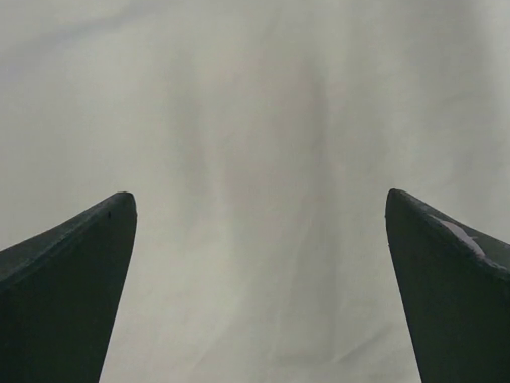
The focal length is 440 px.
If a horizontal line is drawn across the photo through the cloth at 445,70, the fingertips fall below it.
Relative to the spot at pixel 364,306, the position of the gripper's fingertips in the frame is higher.
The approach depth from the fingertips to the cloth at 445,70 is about 7.4 inches.
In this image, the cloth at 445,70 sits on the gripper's right.
